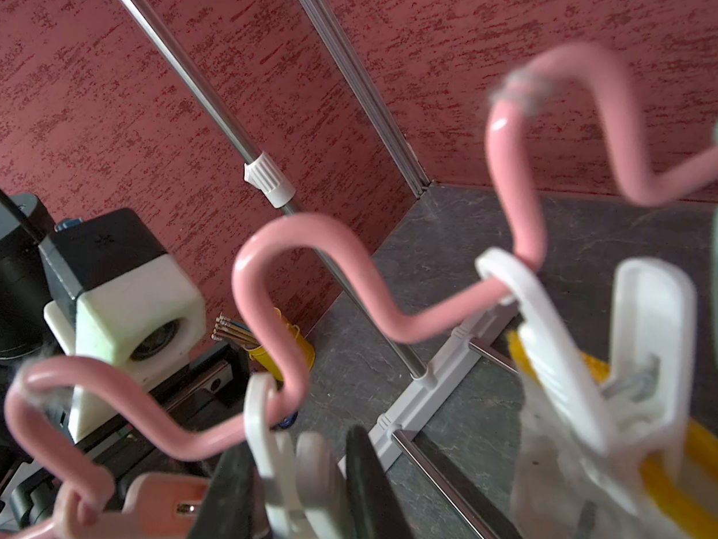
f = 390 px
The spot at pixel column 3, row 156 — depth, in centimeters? The depth is 51.9 cm.
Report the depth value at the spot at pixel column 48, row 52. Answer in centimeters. 52.2 cm or so.
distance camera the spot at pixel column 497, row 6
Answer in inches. Close to 21.4 in.
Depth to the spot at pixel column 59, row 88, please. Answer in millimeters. It's about 541 mm away.
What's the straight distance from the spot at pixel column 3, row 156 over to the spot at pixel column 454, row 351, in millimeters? Best guess: 736 mm.
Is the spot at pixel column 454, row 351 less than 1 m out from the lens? Yes
